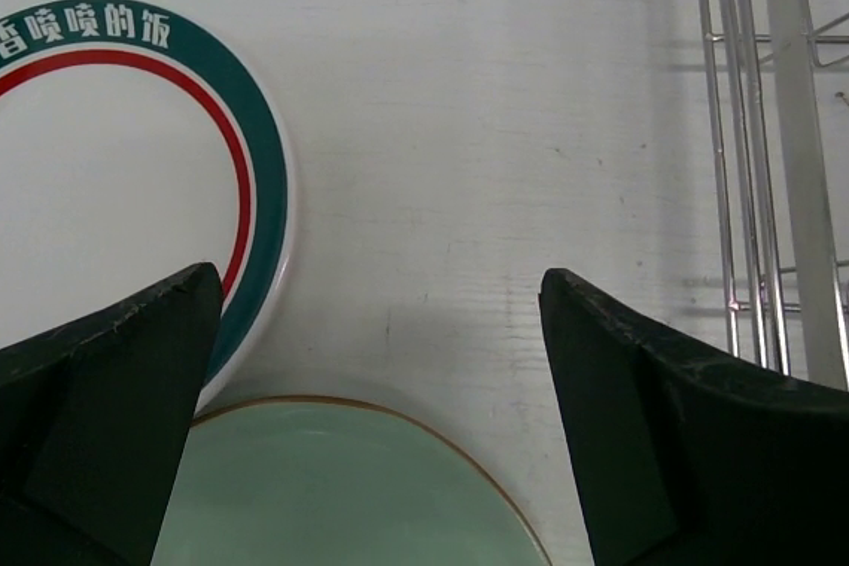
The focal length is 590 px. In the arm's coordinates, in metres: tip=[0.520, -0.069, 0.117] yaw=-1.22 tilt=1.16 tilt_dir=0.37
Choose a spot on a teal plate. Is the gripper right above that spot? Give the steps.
Teal plate: pixel (288, 480)
Going straight down, the gripper lands at: (399, 319)
Gap right in the picture: about -0.042 m
Gap up in the picture: about -0.061 m
Picture right, in the arm's axes = (cos(yaw), sin(yaw)) = (cos(-1.22), sin(-1.22)) = (0.344, -0.939)
Picture up, in the arm's axes = (-sin(yaw), cos(yaw)) = (0.939, 0.344)
Move = gap right * picture right + gap up * picture up = -0.042 * (0.344, -0.939) + (-0.061) * (0.939, 0.344) = (-0.072, 0.018) m
Target = tip + move = (0.520, -0.069) + (-0.072, 0.018) = (0.448, -0.051) m
Length of the move = sqrt((-0.072)^2 + 0.018^2) = 0.074 m
Lined up (within 0.02 m)? 0.074 >= 0.02, so no
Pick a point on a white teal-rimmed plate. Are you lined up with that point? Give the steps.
White teal-rimmed plate: pixel (109, 145)
Going straight down, the gripper lands at: (399, 319)
Gap right in the picture: about -0.132 m
Gap up in the picture: about 0.078 m
Picture right, in the arm's axes = (cos(yaw), sin(yaw)) = (cos(-1.22), sin(-1.22)) = (0.344, -0.939)
Picture up, in the arm's axes = (-sin(yaw), cos(yaw)) = (0.939, 0.344)
Move = gap right * picture right + gap up * picture up = -0.132 * (0.344, -0.939) + 0.078 * (0.939, 0.344) = (0.028, 0.151) m
Target = tip + move = (0.520, -0.069) + (0.028, 0.151) = (0.548, 0.082) m
Length of the move = sqrt(0.028^2 + 0.151^2) = 0.154 m
Lined up (within 0.02 m)? 0.154 >= 0.02, so no
